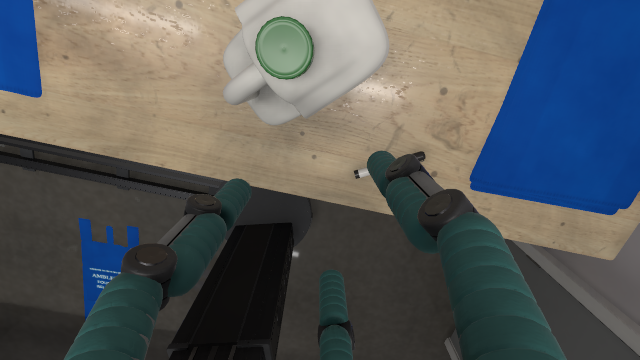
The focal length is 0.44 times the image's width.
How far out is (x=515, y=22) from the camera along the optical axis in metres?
0.48

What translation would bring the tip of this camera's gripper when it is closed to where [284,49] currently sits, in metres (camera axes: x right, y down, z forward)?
(-0.026, -0.129, 0.069)

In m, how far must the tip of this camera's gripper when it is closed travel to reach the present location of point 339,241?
1.50

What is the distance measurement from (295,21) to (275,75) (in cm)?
4.3

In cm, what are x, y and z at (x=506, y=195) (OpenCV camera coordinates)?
(37.5, 3.1, 58.9)

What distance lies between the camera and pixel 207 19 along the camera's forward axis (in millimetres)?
481

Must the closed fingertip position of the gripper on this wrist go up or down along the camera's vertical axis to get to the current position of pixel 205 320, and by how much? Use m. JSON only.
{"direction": "down", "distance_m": 0.365}

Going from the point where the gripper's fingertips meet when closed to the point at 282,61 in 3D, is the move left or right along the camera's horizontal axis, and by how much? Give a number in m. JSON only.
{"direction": "left", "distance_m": 0.028}

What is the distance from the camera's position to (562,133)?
1.776 feet

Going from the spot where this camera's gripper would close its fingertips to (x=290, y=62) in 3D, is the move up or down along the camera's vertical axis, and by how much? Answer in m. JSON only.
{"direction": "up", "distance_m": 0.119}

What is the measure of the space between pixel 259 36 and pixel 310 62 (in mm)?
44

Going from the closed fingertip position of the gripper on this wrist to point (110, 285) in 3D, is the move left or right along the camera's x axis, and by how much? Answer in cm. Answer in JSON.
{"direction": "left", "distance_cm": 5.5}

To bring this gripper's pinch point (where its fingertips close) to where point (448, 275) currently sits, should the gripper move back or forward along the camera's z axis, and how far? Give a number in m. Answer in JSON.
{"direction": "back", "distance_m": 0.098}

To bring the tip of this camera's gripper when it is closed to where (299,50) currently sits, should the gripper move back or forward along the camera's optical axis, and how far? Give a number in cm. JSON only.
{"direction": "forward", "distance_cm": 6.9}

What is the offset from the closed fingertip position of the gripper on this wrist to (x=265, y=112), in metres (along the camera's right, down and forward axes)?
(-0.073, -0.116, 0.235)

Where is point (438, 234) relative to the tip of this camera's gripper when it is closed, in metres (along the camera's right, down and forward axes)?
(0.034, -0.009, -0.086)

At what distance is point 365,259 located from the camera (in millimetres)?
1669

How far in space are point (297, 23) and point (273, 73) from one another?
4.2cm

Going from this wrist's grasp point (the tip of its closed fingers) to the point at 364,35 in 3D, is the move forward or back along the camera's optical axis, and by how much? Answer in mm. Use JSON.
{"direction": "forward", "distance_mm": 111}

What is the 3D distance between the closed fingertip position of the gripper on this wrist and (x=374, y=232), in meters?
1.50
